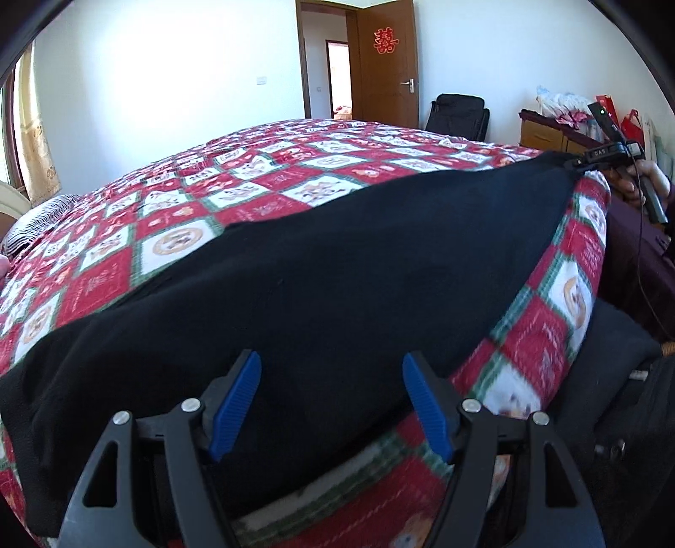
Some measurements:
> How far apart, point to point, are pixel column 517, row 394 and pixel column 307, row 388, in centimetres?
12.2
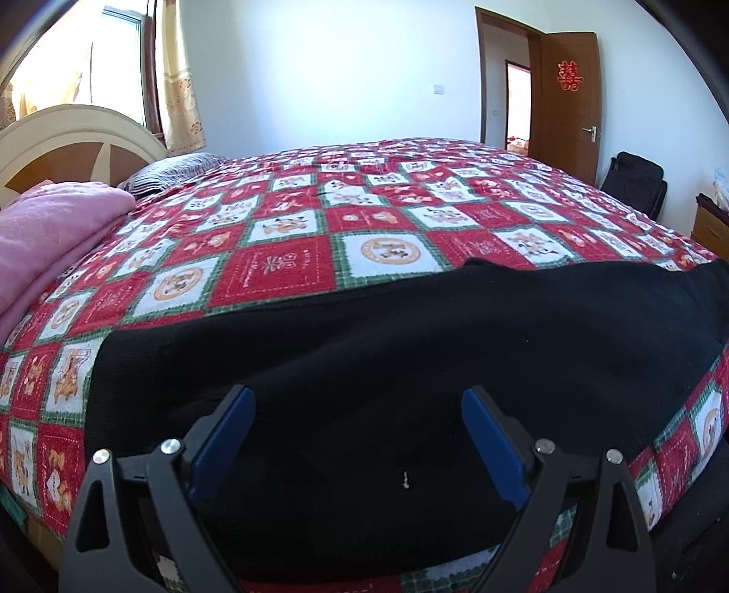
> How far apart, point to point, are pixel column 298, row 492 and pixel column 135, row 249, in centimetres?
41.1
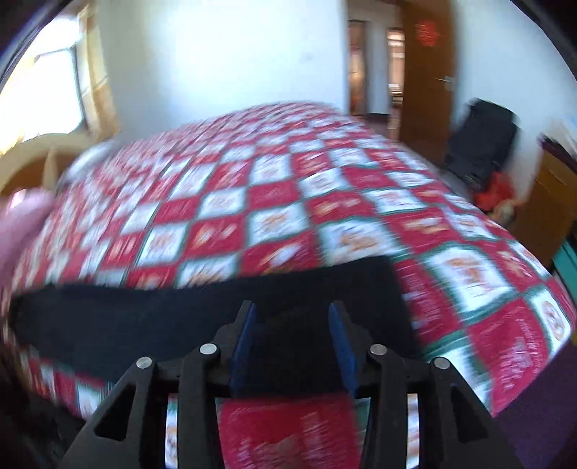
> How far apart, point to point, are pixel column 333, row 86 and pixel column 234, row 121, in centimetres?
156.6
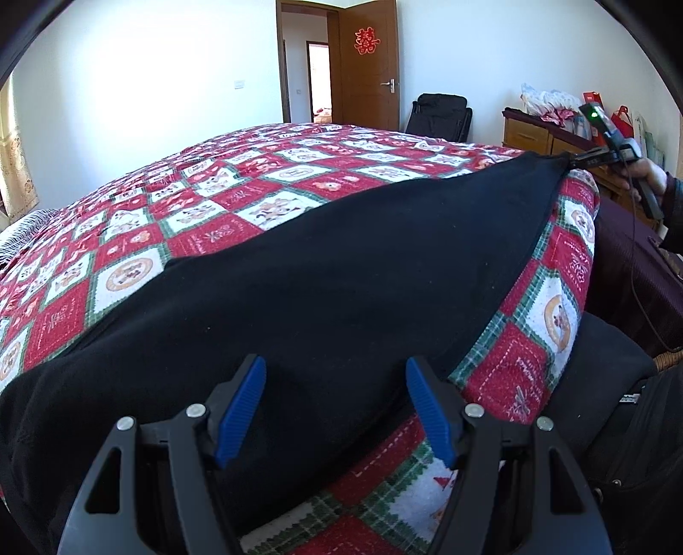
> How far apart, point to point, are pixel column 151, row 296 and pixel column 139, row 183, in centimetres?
66.2
